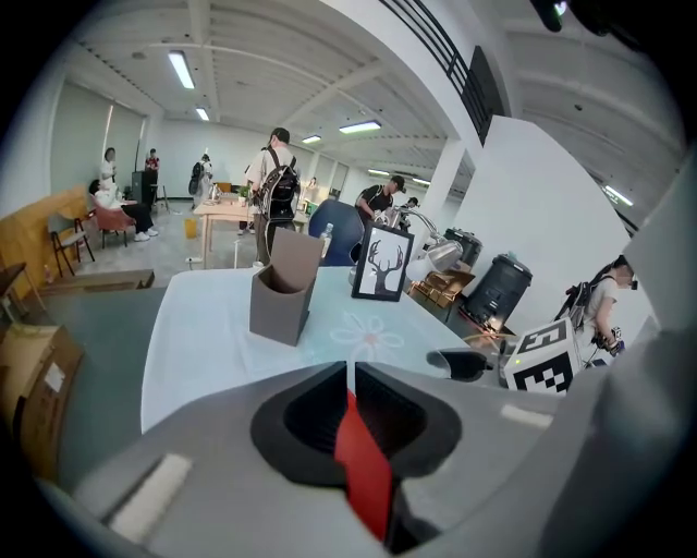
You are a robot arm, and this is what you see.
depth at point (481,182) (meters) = 2.12
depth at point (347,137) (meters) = 3.36
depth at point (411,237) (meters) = 0.43
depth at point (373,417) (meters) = 0.08
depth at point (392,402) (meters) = 0.07
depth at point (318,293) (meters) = 0.39
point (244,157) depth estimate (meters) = 3.36
